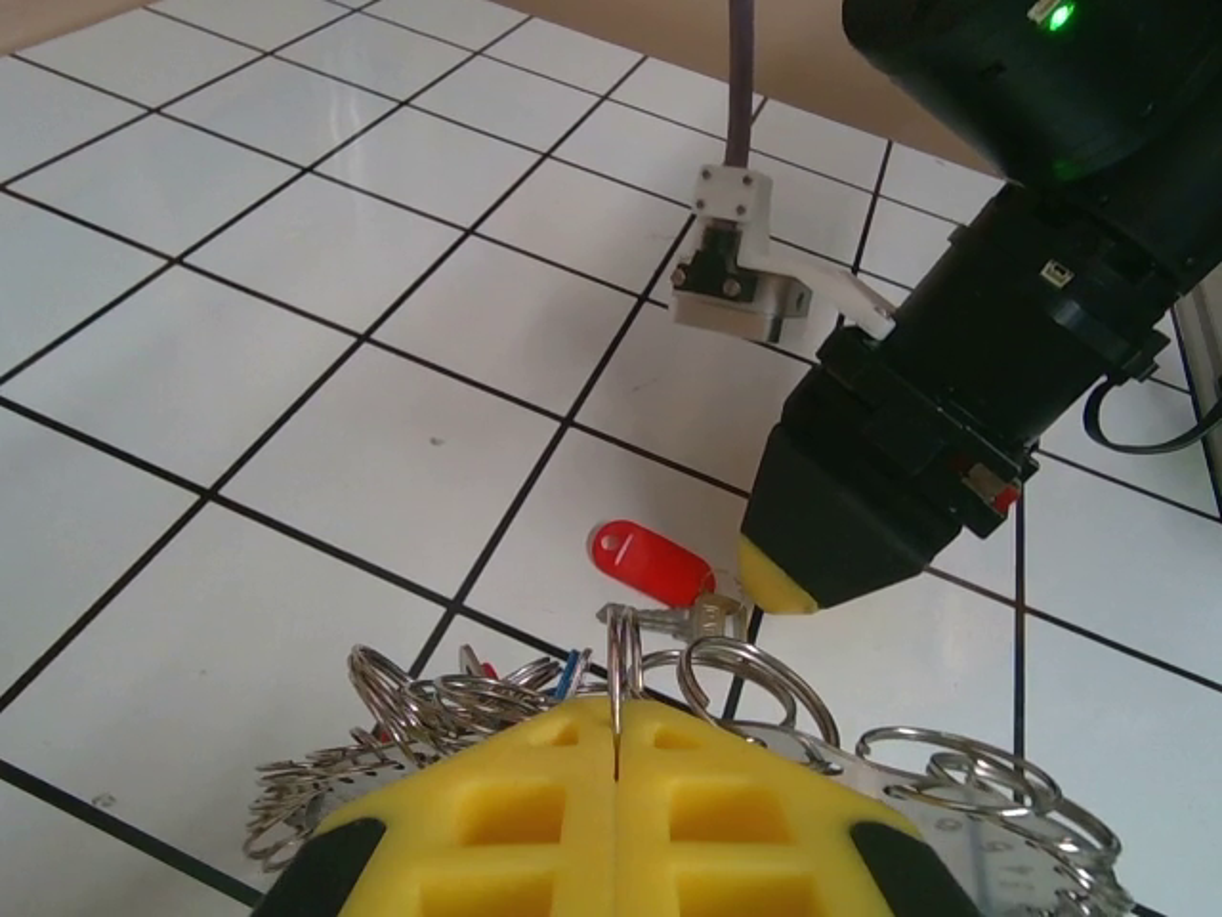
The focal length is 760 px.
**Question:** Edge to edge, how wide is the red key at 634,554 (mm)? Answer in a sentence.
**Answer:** The red key at 634,554 is roughly 21 mm across.

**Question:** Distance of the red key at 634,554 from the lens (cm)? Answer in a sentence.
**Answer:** In camera coordinates, the red key at 634,554 has a depth of 28.1 cm.

